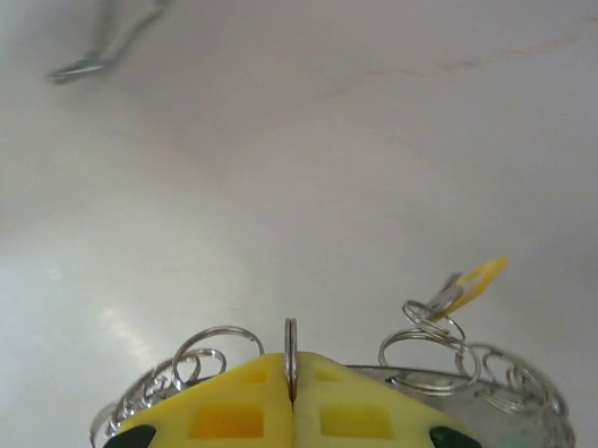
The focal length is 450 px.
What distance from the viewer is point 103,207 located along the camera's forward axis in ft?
0.825

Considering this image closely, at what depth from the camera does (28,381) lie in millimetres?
244

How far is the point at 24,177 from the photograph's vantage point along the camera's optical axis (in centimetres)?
26.7

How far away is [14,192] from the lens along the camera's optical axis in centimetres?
26.7

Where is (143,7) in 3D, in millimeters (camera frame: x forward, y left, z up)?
(268, 96, 134)

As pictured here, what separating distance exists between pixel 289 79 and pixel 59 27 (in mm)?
163

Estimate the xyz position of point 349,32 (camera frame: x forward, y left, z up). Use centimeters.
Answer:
(23.6, -2.7, 10.3)

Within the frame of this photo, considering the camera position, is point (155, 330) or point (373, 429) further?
point (155, 330)

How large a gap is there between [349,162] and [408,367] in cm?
10.2

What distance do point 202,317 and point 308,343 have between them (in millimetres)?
57

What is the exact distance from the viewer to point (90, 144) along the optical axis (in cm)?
26.0

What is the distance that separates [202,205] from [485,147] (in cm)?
14.5

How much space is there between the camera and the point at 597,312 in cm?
19.2

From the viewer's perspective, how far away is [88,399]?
23.5cm

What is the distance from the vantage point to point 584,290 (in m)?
0.194

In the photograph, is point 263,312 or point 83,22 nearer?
point 263,312

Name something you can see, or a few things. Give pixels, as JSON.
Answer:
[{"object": "keyring", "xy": [493, 394]}]

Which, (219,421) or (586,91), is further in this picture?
(586,91)
